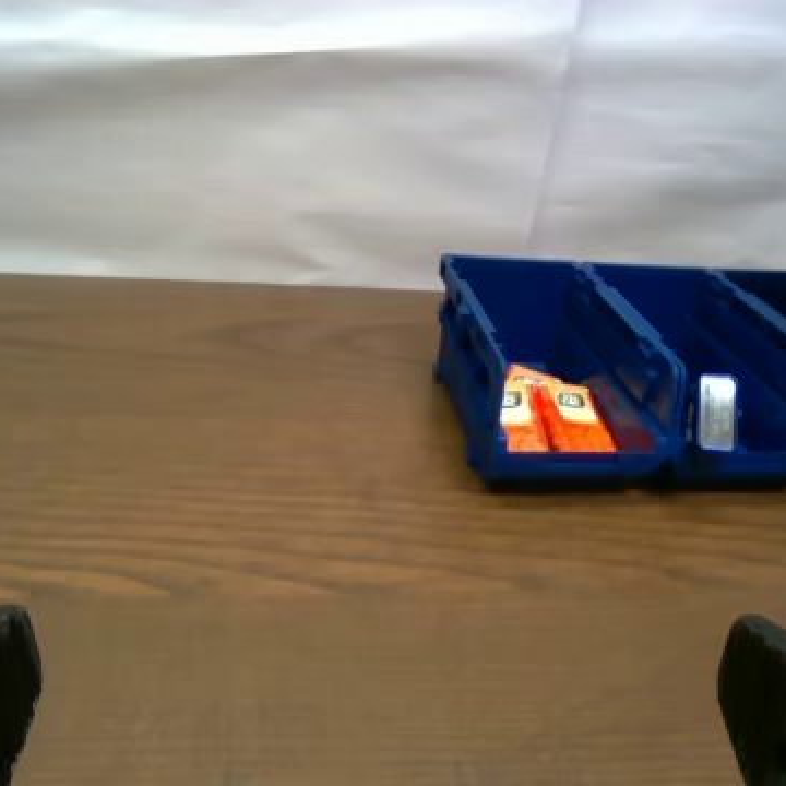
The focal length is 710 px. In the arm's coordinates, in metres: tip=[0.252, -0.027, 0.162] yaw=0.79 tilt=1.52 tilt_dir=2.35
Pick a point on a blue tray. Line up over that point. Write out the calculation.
Blue tray: at (614, 335)
Going straight down, the gripper lands: below the picture
Gap right in the picture ~ 0.138 m
Gap up in the picture ~ 0.325 m
Picture right, in the arm's axes = (cos(yaw), sin(yaw)) = (cos(0.79), sin(0.79)) = (0.704, 0.710)
Picture up, in the arm's axes = (-sin(yaw), cos(yaw)) = (-0.710, 0.704)
Move = gap right * picture right + gap up * picture up = 0.138 * (0.704, 0.710) + 0.325 * (-0.710, 0.704) = (-0.134, 0.327) m
Target = tip + move = (0.252, -0.027) + (-0.134, 0.327) = (0.118, 0.300) m
Distance to move = sqrt((-0.134)**2 + 0.327**2) = 0.353 m
Lined up already (within 0.02 m)? 0.353 >= 0.02, so no
